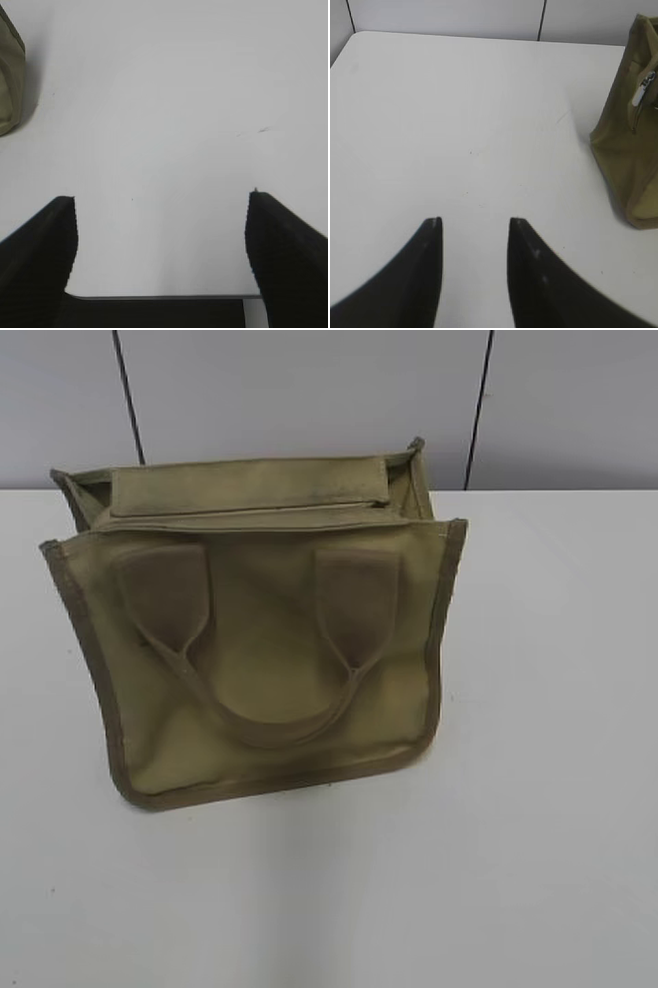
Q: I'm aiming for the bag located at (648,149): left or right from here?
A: right
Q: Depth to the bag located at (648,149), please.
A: 359 mm
